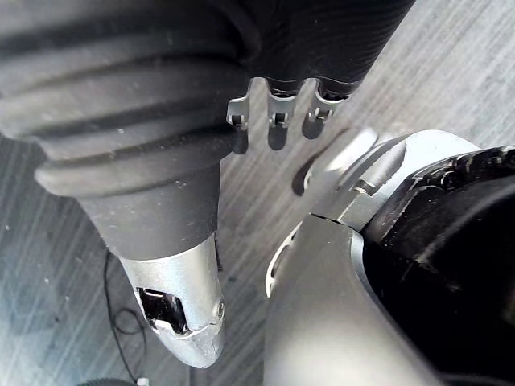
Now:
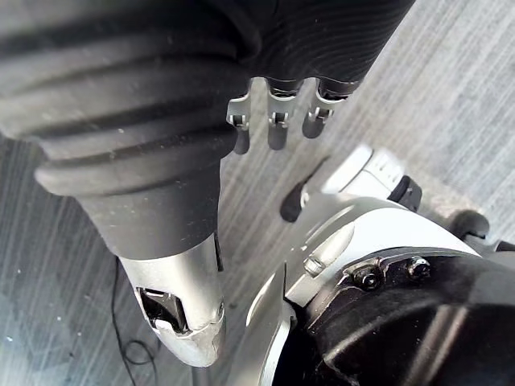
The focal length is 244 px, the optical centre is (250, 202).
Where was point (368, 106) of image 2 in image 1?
[395, 79]
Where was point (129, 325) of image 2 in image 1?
[121, 292]
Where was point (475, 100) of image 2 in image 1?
[502, 84]
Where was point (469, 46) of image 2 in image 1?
[501, 28]
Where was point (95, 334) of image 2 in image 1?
[84, 299]
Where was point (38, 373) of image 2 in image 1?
[19, 338]
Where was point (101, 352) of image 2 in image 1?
[89, 318]
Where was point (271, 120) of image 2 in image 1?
on the gripper
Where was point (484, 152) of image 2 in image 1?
[506, 138]
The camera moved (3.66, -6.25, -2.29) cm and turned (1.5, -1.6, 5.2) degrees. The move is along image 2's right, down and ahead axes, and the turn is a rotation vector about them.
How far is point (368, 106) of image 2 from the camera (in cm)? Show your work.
Same point in image 1: (395, 79)
Lens distortion: small
With the camera's turn undone = (395, 79) rotated by (-1.5, 1.6, -5.2) degrees = (391, 72)
Disparity in y = 72 − 106 = -34 px
Pixels from centre = 72 − 202 = -130 px
Depth = (focal length × move down − pixels from centre × move ahead) / disparity = (244 × (-6.25) − (-130) × (-2.29)) / (-34) = (-1525 − 297.7) / (-34) = -1822.7 / (-34) = 53.6 cm
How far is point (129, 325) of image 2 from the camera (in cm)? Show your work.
Same point in image 1: (121, 292)
Lens distortion: small
With the camera's turn undone = (121, 292) rotated by (-1.5, 1.6, -5.2) degrees = (137, 309)
Disparity in y = 309 − 325 = -16 px
Pixels from centre = 309 − 202 = 107 px
Depth = (focal length × move down − pixels from centre × move ahead) / disparity = (244 × (-6.25) − 107 × (-2.29)) / (-16) = (-1525 − (-245.03)) / (-16) = -1279.97 / (-16) = 80.0 cm
